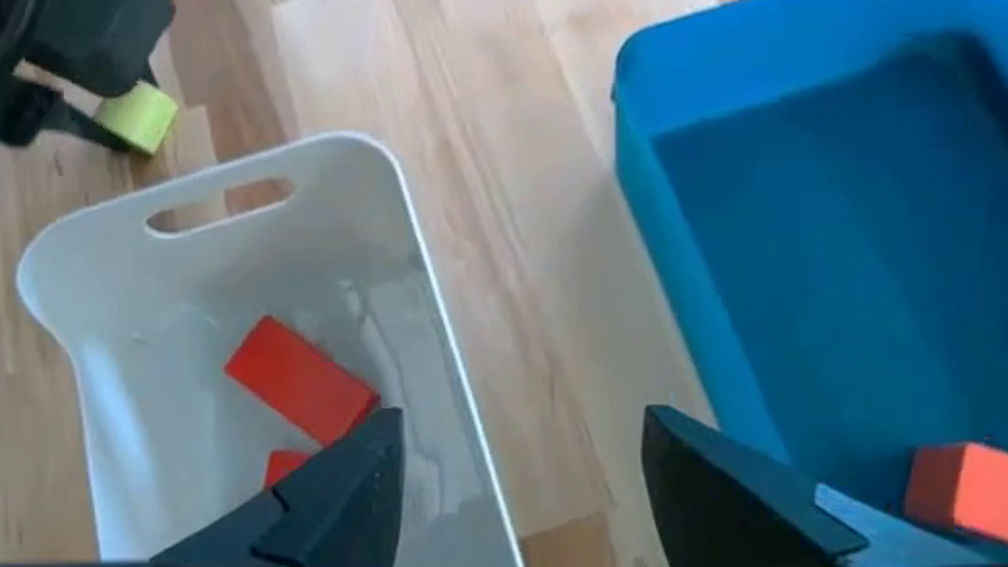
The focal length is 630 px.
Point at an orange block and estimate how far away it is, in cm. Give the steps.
Pixel: (981, 496)
Endpoints: (972, 532), (991, 447)
Size in pixels = √((991 − 972)² + (532 − 447)²) = 87 px
Real size ≈ 3.1 cm
Distance = focal length × real size / size in pixels = 630 × 3.1 / 87 = 22.4 cm
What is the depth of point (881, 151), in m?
0.286
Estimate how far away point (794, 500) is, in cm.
7.0
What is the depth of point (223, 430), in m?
0.273
